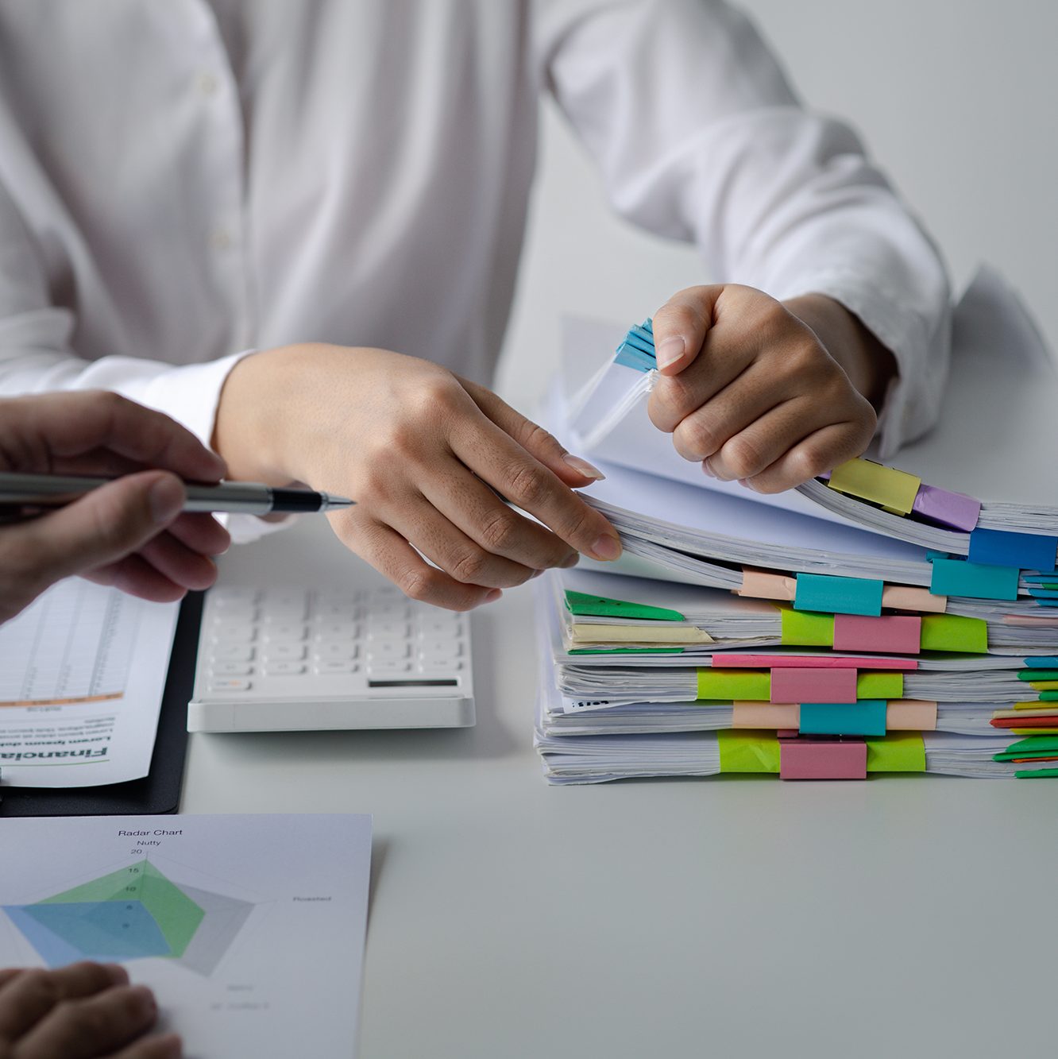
What's the biggest dimension of the pink sticky note tab at (810, 661)?
In the real world, the longest dimension of the pink sticky note tab at (810, 661) is about 81 mm.
Quick check: how far is the colorful sticky tab at (618, 608) from the white calculator at (330, 661)?
The colorful sticky tab at (618, 608) and the white calculator at (330, 661) sit about 128 mm from each other.
How far is the beige sticky note tab at (638, 635) to the pink sticky note tab at (810, 661)?
The 3D distance between the beige sticky note tab at (638, 635) and the pink sticky note tab at (810, 661) comes to 71 mm.
How far does the camera sit from the colorful sticky tab at (618, 608)?
From the lens, the colorful sticky tab at (618, 608) is about 637 mm away.
